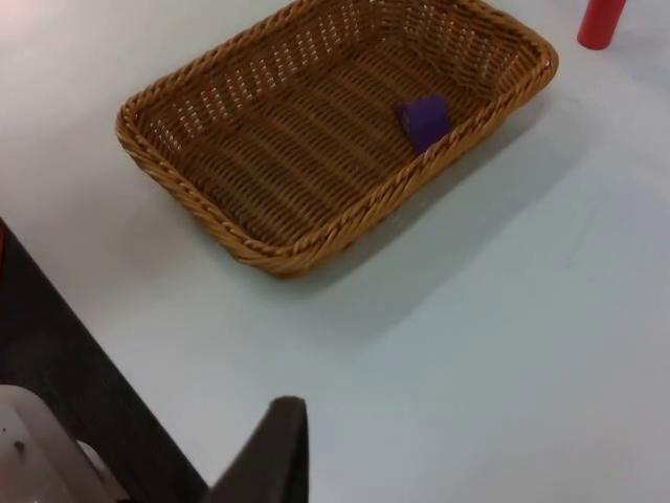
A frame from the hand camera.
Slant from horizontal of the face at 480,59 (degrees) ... 74
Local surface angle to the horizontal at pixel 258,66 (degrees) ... 76
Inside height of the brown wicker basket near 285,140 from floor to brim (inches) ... 2
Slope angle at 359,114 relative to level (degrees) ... 0
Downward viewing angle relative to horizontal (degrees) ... 55
